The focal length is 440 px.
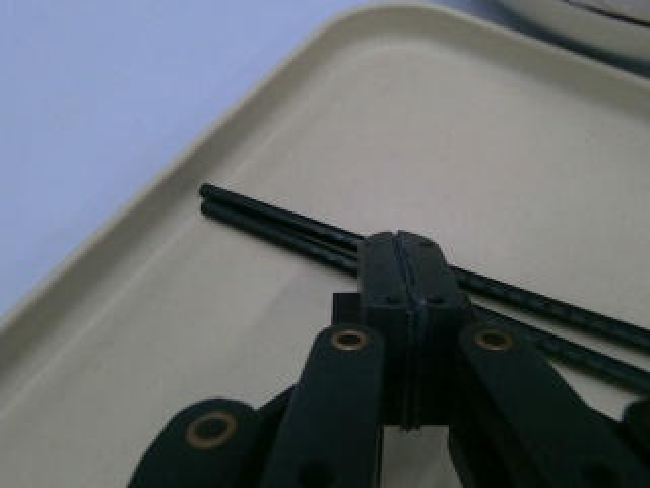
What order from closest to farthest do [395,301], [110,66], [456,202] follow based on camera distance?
[395,301] → [456,202] → [110,66]

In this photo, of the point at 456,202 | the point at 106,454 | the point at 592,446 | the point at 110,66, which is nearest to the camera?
the point at 592,446

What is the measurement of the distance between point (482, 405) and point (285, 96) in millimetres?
117

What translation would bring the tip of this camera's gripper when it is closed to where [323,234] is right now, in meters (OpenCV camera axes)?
(-0.016, -0.010, 0.008)

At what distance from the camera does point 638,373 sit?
0.321 feet

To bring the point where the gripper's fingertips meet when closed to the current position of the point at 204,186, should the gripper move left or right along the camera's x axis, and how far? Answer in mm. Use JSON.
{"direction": "left", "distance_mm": 51}

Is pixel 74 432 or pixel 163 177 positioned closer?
pixel 74 432

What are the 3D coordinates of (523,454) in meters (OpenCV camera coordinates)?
(0.022, 0.023, 0.047)

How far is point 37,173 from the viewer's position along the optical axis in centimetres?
14.3

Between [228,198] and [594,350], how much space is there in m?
0.103

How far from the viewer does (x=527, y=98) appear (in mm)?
141

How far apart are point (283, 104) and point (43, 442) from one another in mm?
111

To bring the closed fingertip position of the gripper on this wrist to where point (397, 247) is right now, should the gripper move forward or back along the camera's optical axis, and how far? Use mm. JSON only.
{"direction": "back", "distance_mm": 23}

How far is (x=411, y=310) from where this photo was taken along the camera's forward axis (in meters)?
0.069

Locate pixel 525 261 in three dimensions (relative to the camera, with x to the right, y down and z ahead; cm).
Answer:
(5.3, 0.5, 11.5)

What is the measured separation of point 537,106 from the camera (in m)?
0.139

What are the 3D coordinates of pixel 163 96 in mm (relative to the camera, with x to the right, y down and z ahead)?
(-55, -51, 155)

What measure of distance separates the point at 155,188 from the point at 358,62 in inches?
3.22

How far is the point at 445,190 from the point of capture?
127mm

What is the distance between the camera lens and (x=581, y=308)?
10.6cm

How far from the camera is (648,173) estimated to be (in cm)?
12.4

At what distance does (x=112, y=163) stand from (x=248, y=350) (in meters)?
0.078

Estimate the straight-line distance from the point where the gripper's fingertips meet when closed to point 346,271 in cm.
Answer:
1.1

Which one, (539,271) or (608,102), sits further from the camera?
(608,102)

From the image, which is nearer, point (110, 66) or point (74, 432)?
point (74, 432)

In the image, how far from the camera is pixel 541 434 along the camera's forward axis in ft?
0.156

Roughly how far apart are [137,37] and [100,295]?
10.7 cm
